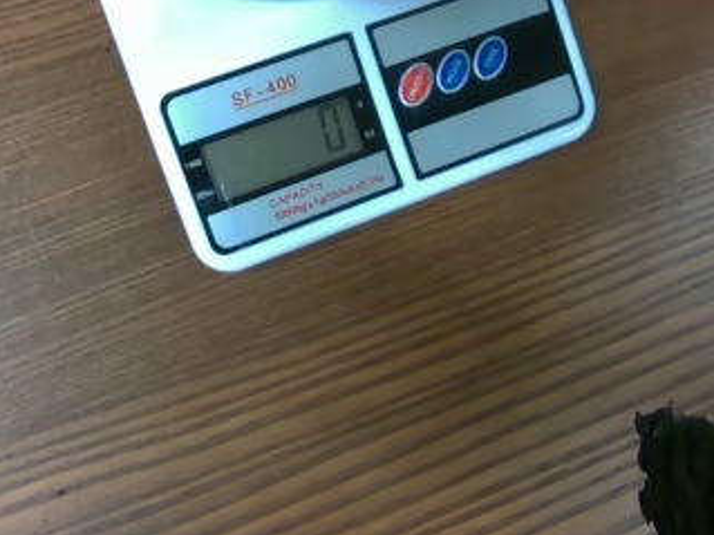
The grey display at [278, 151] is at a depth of 9 inches.
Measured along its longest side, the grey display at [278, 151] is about 2 inches.
